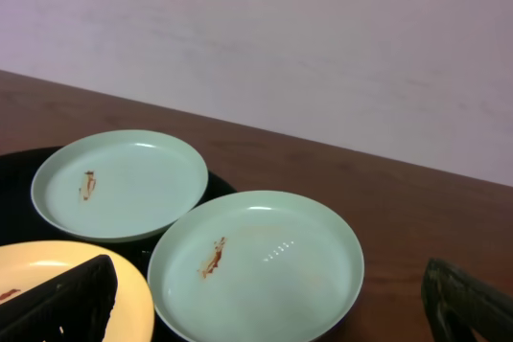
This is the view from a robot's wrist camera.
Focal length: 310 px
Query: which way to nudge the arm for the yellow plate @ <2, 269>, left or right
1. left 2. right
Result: 1
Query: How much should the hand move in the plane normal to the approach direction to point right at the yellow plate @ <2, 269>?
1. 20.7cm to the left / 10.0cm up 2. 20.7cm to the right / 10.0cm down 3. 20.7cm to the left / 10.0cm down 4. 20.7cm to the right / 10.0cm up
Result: 3
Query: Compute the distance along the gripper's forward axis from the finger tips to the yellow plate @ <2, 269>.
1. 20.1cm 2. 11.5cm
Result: 2
